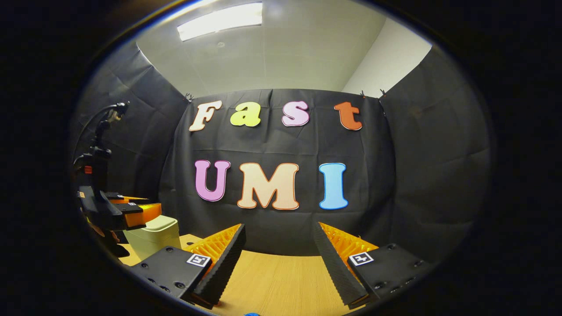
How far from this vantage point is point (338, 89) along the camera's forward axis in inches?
89.12

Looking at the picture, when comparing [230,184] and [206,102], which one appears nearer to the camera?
[230,184]

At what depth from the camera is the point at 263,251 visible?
684 millimetres

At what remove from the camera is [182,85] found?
225.5cm

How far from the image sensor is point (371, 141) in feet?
2.337

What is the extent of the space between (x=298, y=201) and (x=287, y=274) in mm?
416

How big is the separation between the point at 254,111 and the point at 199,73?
2507mm

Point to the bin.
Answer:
(153, 239)

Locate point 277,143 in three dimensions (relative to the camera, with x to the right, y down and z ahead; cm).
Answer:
(-0.1, -18.9, 83.6)

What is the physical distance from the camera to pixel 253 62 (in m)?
1.826

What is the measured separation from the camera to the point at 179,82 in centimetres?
212.4

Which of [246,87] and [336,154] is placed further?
[246,87]

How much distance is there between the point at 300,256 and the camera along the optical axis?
2.159ft

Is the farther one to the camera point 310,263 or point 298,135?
point 298,135

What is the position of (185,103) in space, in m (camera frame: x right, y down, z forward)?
(-0.991, -0.838, 1.155)

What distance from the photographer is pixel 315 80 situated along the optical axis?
2.139 meters

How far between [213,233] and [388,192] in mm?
1058

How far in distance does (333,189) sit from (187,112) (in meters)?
1.486
